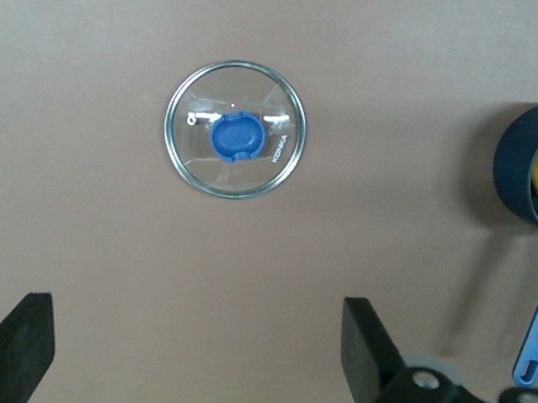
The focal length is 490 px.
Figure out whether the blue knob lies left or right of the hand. right
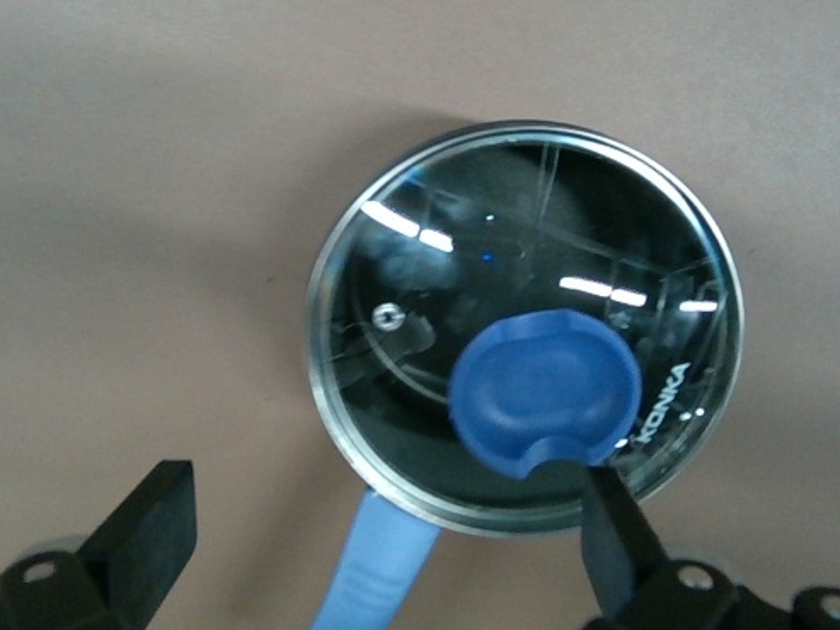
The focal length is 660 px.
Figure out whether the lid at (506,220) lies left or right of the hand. right
